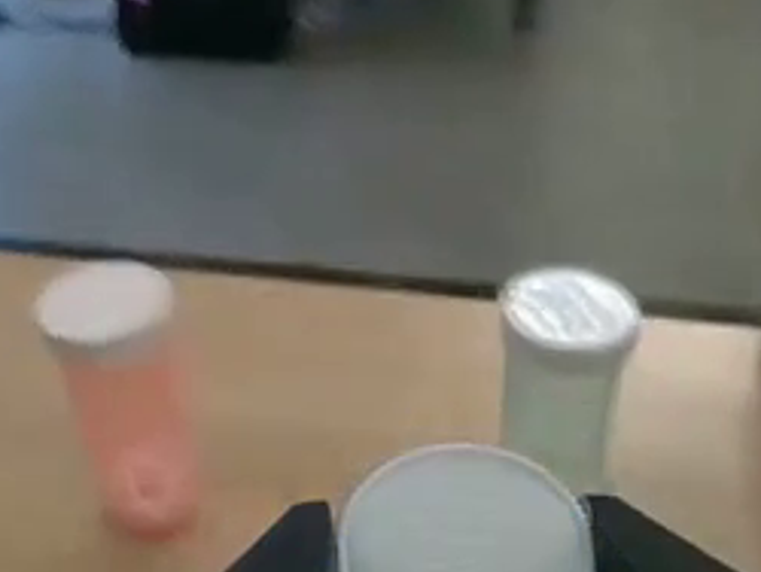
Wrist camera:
Input: Is the pink bottle over 0.05 m across?
A. No
B. Yes
Output: A
Input: In camera depth, does carrying the pink bottle to the white cap @ (461, 527) take it farther from the lens or closer to the lens?
A. farther
B. closer
Output: B
Input: Taking the white cap @ (461, 527) as the starting point, is the pink bottle up or down in the frame?
A. up
B. down
Output: A
